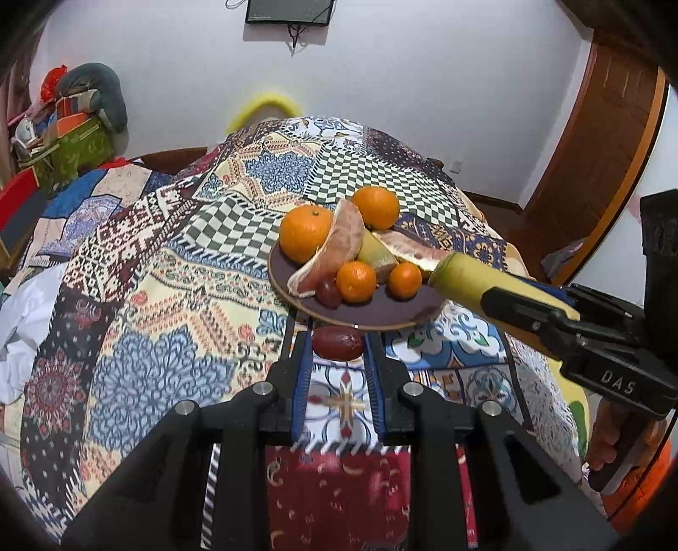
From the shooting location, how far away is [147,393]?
133 mm

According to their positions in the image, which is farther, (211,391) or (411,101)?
(411,101)

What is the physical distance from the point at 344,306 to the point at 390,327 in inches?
1.98

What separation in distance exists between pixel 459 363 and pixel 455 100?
1612 mm

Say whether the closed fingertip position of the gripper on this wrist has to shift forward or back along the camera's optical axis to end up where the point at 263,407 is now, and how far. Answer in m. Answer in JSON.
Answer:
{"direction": "back", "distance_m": 0.061}

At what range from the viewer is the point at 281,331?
0.212 meters

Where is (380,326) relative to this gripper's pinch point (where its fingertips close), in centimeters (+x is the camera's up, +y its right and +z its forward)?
(-0.7, 3.3, 7.3)

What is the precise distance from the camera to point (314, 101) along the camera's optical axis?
3.795 ft

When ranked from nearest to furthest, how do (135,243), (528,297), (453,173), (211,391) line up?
(528,297) → (211,391) → (135,243) → (453,173)

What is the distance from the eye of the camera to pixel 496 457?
4.3 cm

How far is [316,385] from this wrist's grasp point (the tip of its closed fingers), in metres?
0.075

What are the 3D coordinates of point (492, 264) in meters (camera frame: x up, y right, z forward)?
(0.014, 0.233, 0.350)

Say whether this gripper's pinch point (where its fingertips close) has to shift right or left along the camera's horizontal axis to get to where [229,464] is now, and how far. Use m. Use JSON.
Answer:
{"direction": "left", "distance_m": 0.026}

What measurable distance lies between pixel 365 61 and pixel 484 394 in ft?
4.753

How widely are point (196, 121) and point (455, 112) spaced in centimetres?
151.1

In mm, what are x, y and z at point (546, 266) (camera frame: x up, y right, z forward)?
(45, 1417, 1371)

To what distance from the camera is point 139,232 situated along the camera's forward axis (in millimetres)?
246

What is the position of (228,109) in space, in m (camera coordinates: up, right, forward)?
(0.864, -0.587, 1.082)

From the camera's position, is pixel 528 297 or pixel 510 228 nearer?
pixel 528 297

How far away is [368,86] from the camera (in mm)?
1122

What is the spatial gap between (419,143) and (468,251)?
1367 mm

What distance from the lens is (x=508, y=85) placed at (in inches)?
42.74

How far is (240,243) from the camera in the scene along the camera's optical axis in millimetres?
275

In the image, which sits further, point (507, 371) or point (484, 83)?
point (484, 83)

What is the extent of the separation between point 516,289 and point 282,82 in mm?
1394

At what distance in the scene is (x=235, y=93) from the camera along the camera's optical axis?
3.367ft

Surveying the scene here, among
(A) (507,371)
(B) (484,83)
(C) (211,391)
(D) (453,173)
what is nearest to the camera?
(C) (211,391)
